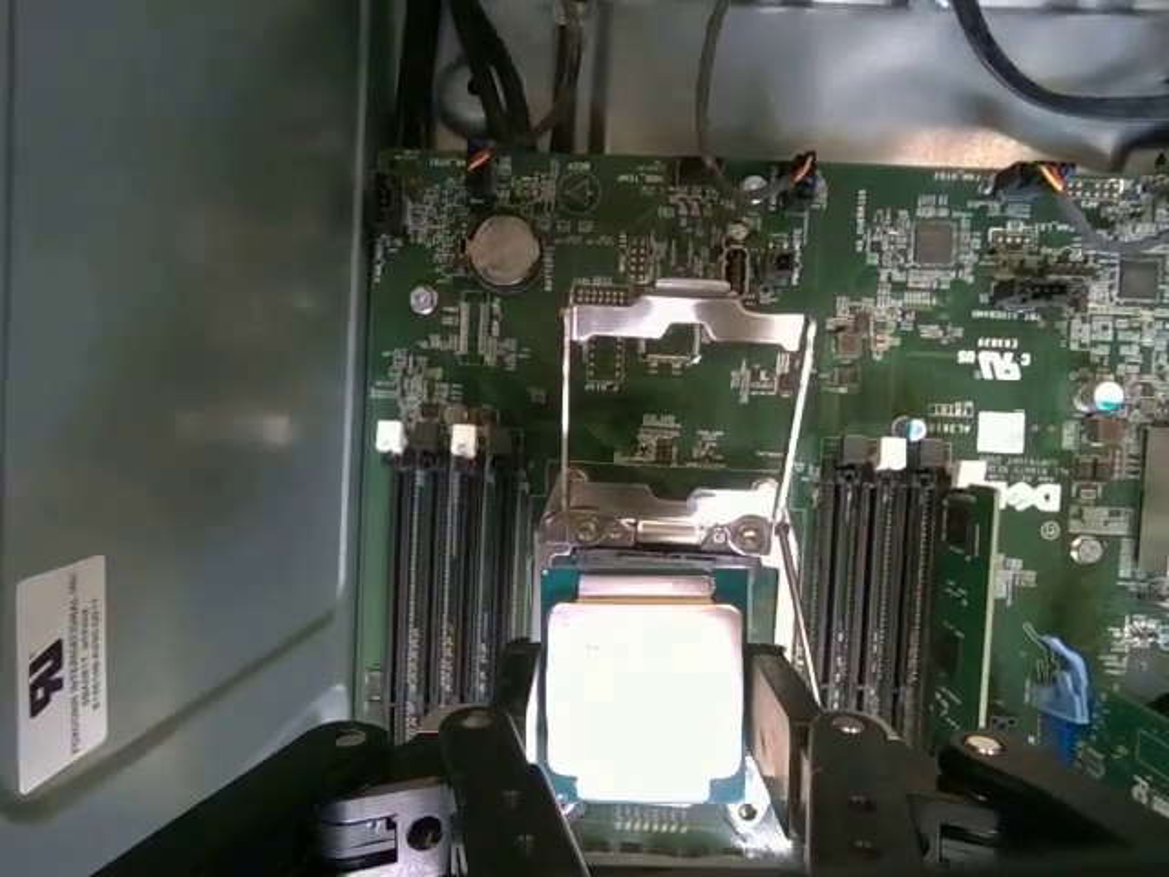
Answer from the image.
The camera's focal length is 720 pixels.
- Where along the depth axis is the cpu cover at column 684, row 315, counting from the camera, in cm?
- around 17.5 centimeters
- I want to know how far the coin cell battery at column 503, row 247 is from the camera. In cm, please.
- around 20.4 centimeters
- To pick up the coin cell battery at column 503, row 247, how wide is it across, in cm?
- around 2.1 centimeters
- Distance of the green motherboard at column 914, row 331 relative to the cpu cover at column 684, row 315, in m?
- around 0.076 meters
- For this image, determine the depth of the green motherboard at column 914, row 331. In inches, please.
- around 8.1 inches
